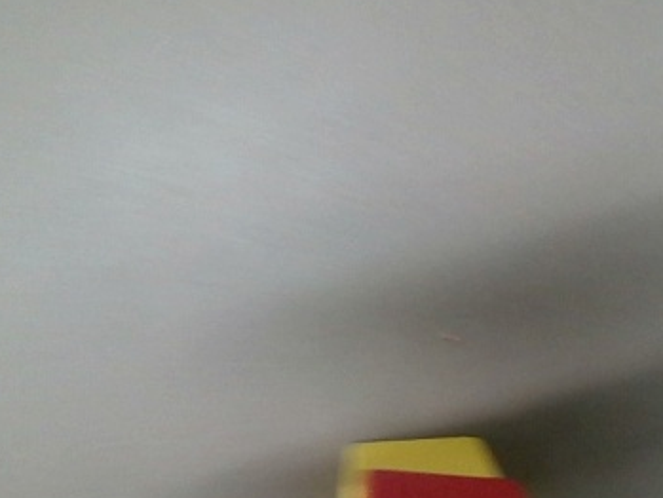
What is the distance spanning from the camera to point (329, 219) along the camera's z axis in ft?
0.91

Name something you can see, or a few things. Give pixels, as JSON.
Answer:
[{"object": "small matte bright-yellow cube", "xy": [411, 464]}]

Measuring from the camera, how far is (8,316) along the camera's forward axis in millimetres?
283

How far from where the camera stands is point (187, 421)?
11.11 inches

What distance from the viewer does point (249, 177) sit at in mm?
277

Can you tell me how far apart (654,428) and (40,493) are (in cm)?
24.2

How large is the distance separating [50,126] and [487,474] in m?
0.20

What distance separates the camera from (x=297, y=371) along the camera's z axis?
280 mm

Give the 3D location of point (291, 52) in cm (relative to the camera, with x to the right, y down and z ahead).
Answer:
(-1.4, -7.1, 27.5)

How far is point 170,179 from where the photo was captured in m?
0.28

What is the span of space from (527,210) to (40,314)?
0.617 feet

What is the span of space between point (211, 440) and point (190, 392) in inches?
0.80

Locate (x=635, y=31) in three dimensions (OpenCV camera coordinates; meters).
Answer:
(0.109, -0.078, 0.269)

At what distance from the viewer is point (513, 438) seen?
0.28 m

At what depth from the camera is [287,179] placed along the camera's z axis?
0.907ft
